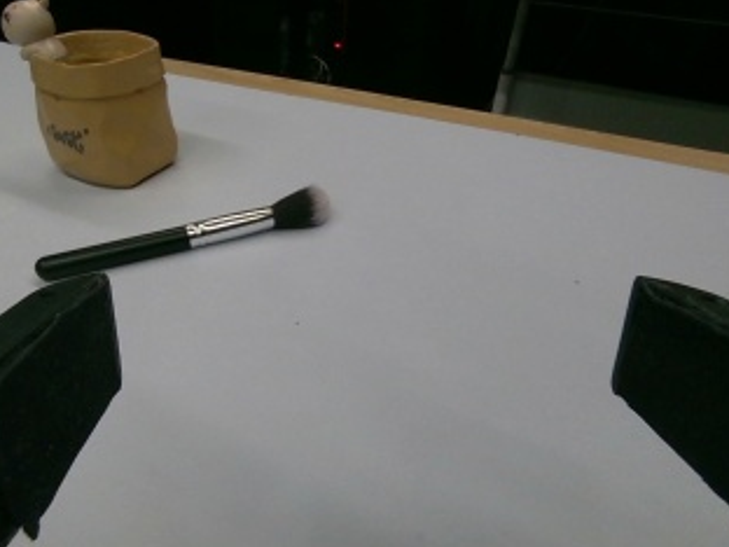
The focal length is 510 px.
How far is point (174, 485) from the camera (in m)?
0.164
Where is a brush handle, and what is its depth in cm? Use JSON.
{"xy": [94, 258], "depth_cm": 24.8}
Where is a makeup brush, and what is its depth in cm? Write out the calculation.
Position in the image: (300, 211)
Edges: (44, 277), (329, 201)
Apparent size = sqrt((329 - 44)^2 + (277 - 201)^2) = 295 px
True size: about 14.7 cm
Distance from the camera = focal length * true size / apparent size = 510 * 14.7 / 295 = 25.4 cm
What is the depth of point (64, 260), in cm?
24.4
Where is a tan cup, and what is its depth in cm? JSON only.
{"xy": [101, 99], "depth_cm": 28.5}
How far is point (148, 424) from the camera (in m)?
0.182
